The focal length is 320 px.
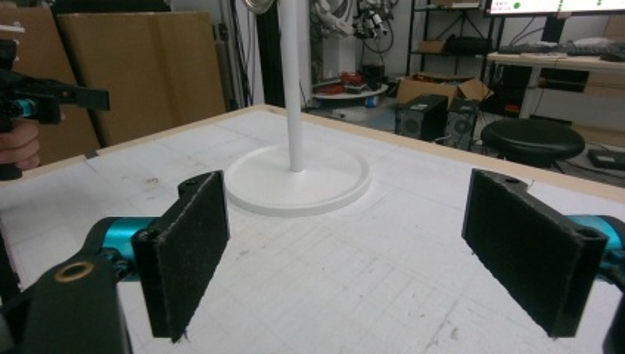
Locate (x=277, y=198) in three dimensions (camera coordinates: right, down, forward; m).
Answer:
(-0.043, 0.027, 0.398)

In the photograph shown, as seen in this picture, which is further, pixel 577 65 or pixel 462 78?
pixel 462 78

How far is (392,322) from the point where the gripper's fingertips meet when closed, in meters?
0.180

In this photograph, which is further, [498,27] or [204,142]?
[498,27]

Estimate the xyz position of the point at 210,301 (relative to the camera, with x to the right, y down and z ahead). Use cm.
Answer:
(-8.7, 10.7, 27.2)

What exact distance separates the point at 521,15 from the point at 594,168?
90.6cm

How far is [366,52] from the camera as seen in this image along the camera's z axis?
3.774 metres

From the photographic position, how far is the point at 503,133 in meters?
1.158

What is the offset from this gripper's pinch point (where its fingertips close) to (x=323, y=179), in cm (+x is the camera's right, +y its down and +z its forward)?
(0.6, -0.3, 32.5)

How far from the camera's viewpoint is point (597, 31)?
2.265 metres

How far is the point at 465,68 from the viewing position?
10.501 ft

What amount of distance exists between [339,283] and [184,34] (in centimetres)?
203.0

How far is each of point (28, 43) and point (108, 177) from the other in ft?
5.000

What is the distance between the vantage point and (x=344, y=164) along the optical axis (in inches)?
18.66

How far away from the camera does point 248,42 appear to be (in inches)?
59.68

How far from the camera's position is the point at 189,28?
75.35 inches

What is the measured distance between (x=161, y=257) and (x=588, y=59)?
1685 millimetres

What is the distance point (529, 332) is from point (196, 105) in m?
2.133

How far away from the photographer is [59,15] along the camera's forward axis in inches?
60.71

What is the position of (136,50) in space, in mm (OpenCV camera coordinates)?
(-957, -682, 1729)

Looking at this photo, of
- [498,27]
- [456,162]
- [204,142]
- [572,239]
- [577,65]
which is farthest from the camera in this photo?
[498,27]

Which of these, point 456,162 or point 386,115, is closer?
point 456,162

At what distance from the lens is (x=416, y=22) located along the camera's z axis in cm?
336.0

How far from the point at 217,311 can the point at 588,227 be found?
0.851ft

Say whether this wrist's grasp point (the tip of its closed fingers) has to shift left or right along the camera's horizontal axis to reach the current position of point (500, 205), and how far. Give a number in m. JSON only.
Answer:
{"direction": "right", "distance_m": 0.042}

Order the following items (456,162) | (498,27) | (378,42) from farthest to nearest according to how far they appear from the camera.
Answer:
(378,42) → (498,27) → (456,162)

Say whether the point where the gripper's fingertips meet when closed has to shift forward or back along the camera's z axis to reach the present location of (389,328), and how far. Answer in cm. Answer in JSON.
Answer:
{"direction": "forward", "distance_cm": 13.1}
